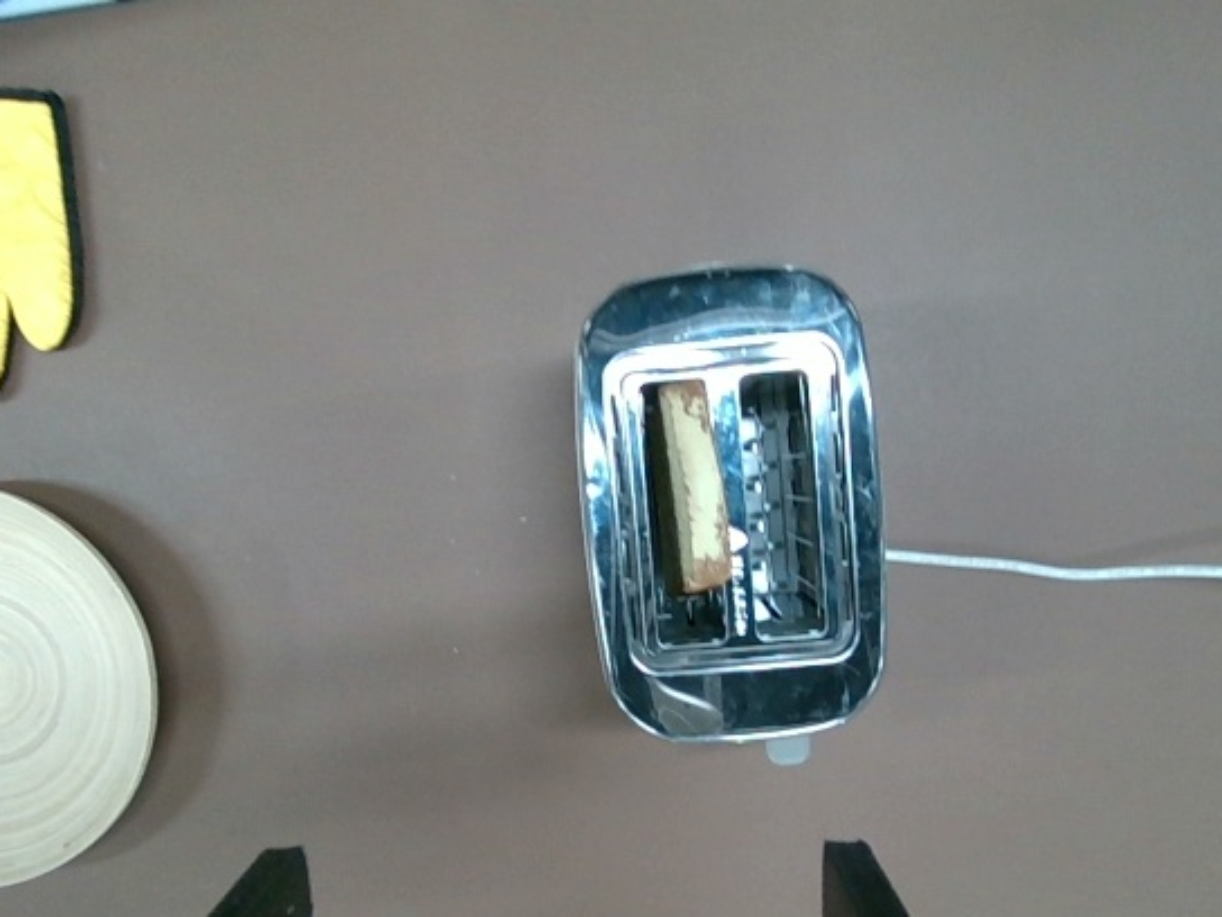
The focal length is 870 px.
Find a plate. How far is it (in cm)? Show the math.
Location: (28, 664)
Edge pixels: (29, 504), (29, 877)
Size in the image = 877 - 504 = 373 px
Real size ~ 28.5 cm
Depth = focal length * real size / size in the image = 870 * 28.5 / 373 = 66.5 cm
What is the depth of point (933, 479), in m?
0.625
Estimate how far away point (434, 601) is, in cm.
64.9
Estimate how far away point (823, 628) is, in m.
0.466
